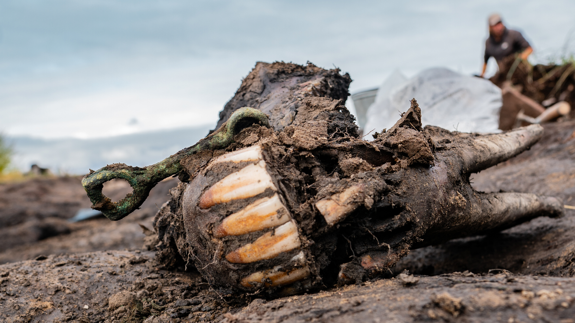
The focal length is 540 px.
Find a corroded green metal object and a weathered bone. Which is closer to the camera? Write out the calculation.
Corroded green metal object: pixel (163, 167), depth ~ 27.4 cm
Weathered bone: pixel (330, 189), depth ~ 24.0 cm
Comparison: 24.0 < 27.4
Closer to the camera: weathered bone
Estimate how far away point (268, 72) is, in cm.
38.8
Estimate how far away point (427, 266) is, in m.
0.41
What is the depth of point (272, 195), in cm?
23.1
